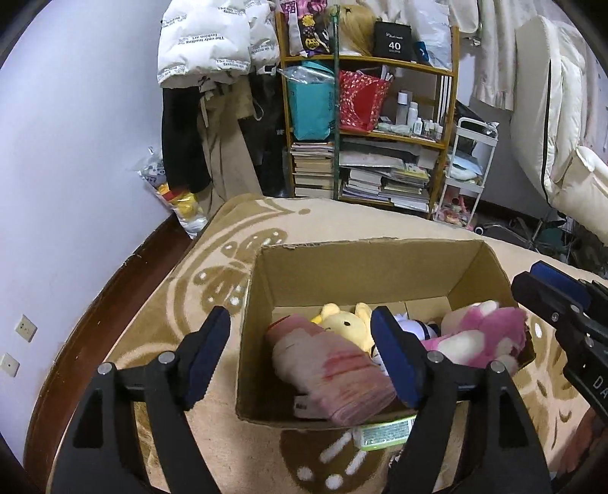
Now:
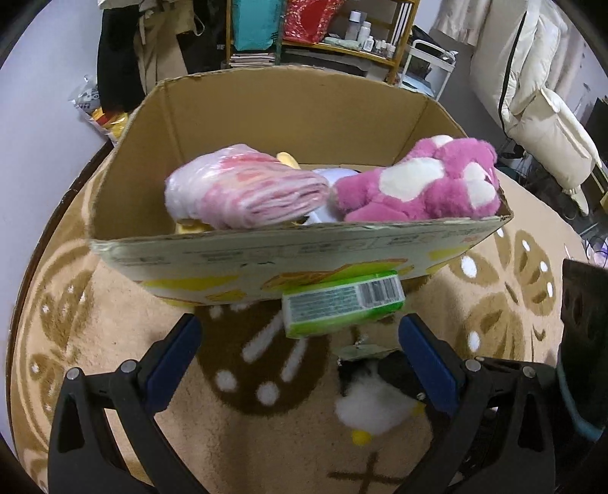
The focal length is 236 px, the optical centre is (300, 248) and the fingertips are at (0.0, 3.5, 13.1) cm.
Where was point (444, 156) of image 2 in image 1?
[486, 330]
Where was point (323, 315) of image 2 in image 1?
[384, 440]
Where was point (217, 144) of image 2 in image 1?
[304, 294]
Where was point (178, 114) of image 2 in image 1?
[271, 272]
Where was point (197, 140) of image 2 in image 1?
[286, 291]
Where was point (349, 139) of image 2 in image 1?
[414, 285]
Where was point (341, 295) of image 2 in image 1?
[398, 427]
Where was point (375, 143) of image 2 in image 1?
[435, 283]
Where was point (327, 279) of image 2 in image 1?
[390, 420]
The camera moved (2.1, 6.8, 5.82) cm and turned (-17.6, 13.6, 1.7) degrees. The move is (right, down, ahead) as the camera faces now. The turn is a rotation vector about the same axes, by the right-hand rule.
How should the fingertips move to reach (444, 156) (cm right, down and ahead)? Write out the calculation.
Match in image 1: (486, 330)
Lens distortion: too large to triangulate
Depth by eye ~ 11.3 cm
Right of the camera ~ 8.6 cm
Down from the camera ~ -5.4 cm
Offset = (right, down, depth) - fingertips = (8.6, -5.4, 11.3) - (0.0, 3.5, 13.1) = (8.6, -8.9, -1.8) cm
If I closed now, would that point be between the fingertips? no
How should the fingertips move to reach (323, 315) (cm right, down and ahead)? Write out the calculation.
Match in image 1: (384, 440)
Lens distortion: too large to triangulate
Depth by eye ~ 12.8 cm
Right of the camera ~ 1.3 cm
Down from the camera ~ 3.8 cm
Offset = (right, down, depth) - fingertips = (1.3, 3.8, 12.8) - (0.0, 3.5, 13.1) = (1.3, 0.3, -0.3) cm
If I closed now, would that point be between the fingertips? yes
